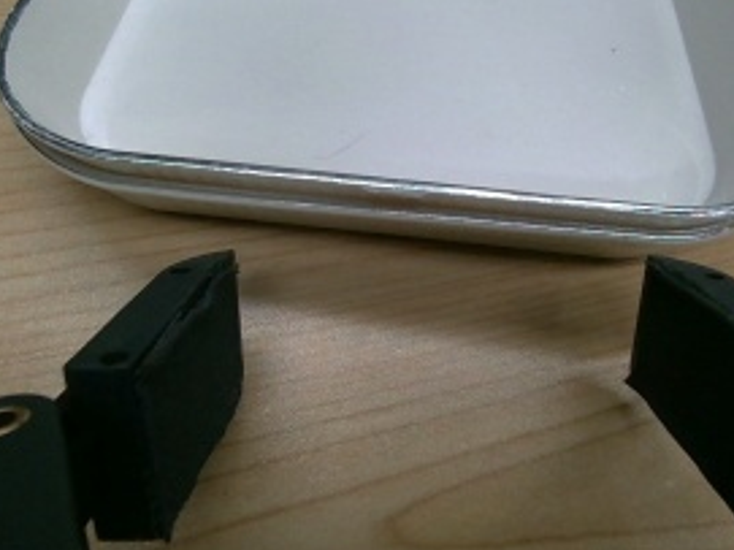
[request] Given the white rectangular tray at 404,66 and pixel 732,334, return the one closer to the camera.
[reply] Pixel 732,334.
[request] Given pixel 234,483 and pixel 453,104, return the one closer to the camera.
[reply] Pixel 234,483.
[request] Given pixel 524,109 and pixel 320,461, return the one closer to the camera.
[reply] Pixel 320,461.
[request] How far into the scene is pixel 645,391, counting from the camera in millimetres?
[reply] 95 millimeters.
[request] Quick one: depth of pixel 553,212 in millimetres?
[reply] 95 millimeters.
[request] From pixel 320,461, how far is pixel 645,391 in millimetres?
[reply] 55 millimeters.
[request] How far does the white rectangular tray at 404,66 sit from pixel 732,334 in millimetres?
[reply] 94 millimeters.
